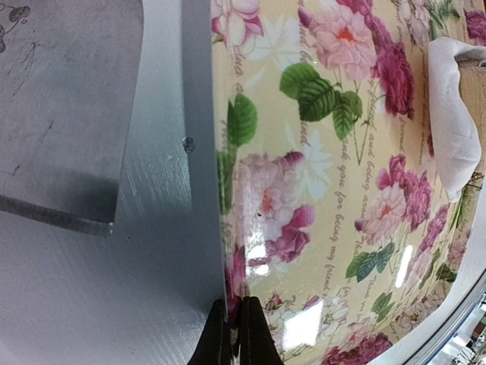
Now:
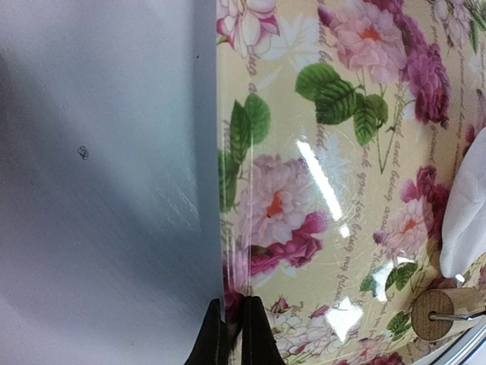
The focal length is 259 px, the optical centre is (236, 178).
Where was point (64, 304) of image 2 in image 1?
[77, 296]
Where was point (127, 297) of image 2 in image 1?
[164, 298]
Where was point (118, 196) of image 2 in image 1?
[211, 193]
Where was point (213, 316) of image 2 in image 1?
on the gripper
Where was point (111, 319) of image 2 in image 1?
[130, 320]
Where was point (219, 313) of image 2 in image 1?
on the gripper
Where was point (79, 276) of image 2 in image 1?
[117, 267]
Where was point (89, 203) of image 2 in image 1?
[175, 190]
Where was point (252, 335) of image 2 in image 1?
on the gripper
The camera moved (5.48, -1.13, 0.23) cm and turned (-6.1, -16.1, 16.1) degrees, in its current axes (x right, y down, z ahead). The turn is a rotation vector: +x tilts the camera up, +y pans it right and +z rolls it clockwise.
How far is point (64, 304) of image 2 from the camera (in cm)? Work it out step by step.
In image 1: (77, 296)
Lens distortion: too large to triangulate
Estimated depth ~ 8.8 cm
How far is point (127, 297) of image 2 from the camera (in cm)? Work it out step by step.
In image 1: (164, 298)
Lens distortion: too large to triangulate
Estimated depth ~ 9.1 cm
